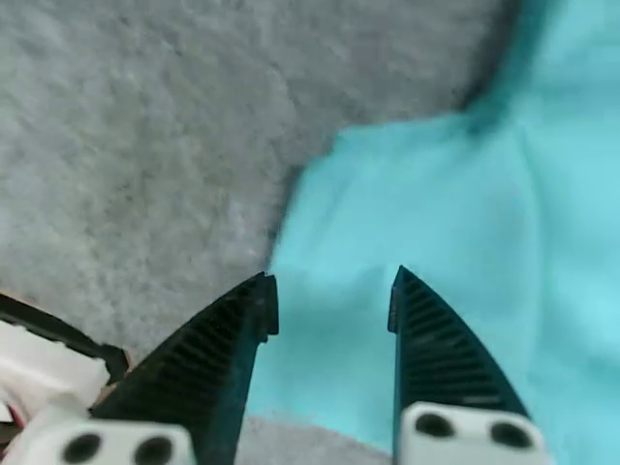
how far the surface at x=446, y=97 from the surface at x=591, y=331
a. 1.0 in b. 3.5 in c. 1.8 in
b
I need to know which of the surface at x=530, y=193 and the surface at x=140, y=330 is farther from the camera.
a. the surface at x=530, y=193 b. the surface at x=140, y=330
b
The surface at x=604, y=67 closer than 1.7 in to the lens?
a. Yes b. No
b
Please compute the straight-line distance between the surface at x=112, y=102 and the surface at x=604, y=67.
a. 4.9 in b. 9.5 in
a
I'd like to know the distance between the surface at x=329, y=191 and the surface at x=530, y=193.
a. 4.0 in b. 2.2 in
b
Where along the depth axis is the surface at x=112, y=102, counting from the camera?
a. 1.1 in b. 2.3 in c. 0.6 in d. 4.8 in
d
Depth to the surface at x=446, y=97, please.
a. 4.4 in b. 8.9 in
a
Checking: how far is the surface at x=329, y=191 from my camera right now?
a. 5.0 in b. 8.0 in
a
